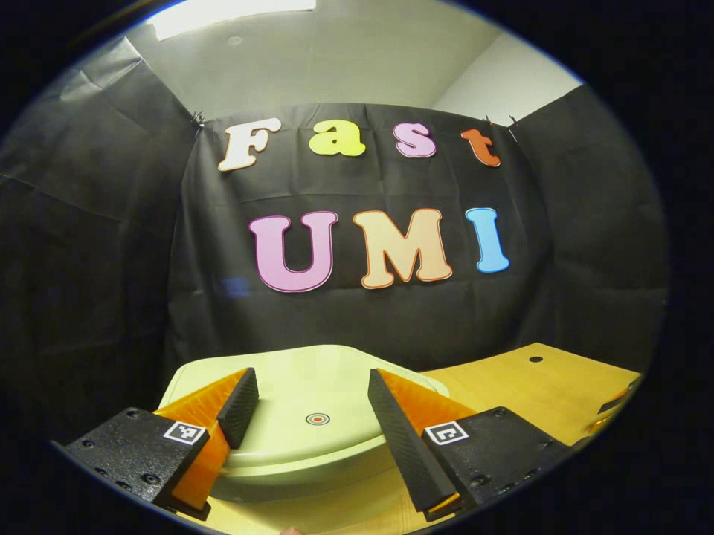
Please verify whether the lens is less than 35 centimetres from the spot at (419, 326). No
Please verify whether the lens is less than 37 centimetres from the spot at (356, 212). No
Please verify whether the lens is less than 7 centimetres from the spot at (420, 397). No
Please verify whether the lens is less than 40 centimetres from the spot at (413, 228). No
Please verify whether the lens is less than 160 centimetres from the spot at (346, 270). Yes
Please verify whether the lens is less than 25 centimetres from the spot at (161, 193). No
